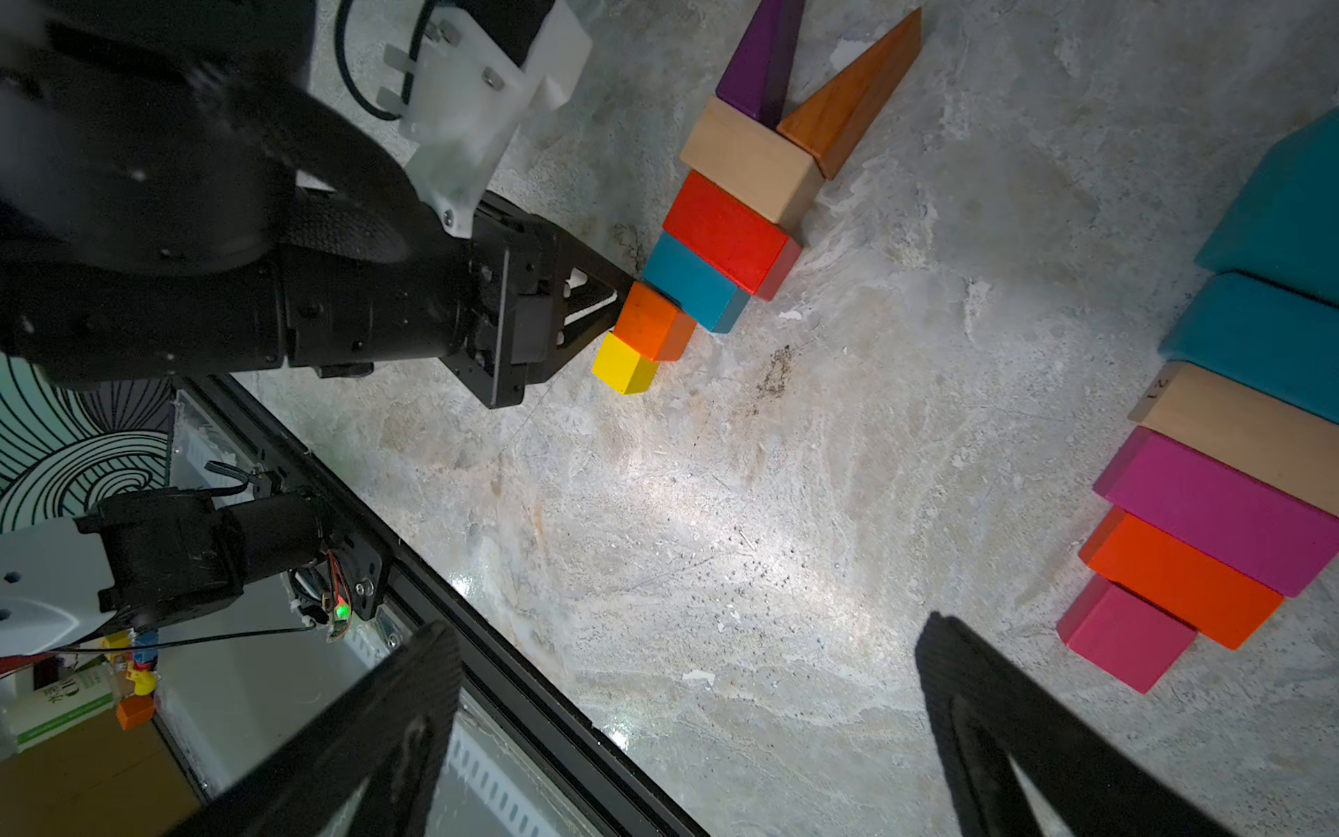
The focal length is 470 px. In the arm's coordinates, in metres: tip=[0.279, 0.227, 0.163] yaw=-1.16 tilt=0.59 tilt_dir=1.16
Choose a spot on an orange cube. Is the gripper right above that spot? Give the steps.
Orange cube: pixel (653, 322)
Going straight down, the gripper lands at: (812, 508)
Offset right in the picture ≈ -0.077 m
Offset up in the picture ≈ 0.087 m
Picture right, in the arm's axes = (cos(yaw), sin(yaw)) = (cos(-1.16), sin(-1.16)) = (0.399, -0.917)
Picture up, in the arm's axes = (-sin(yaw), cos(yaw)) = (0.917, 0.399)
Move = offset right * picture right + offset up * picture up = -0.077 * (0.399, -0.917) + 0.087 * (0.917, 0.399) = (0.049, 0.105) m
New position = tip + move = (0.279, 0.227) + (0.049, 0.105) = (0.328, 0.332) m
Length of the move = sqrt(0.049^2 + 0.105^2) = 0.116 m
Lined up (within 0.02 m)? 0.116 >= 0.02, so no
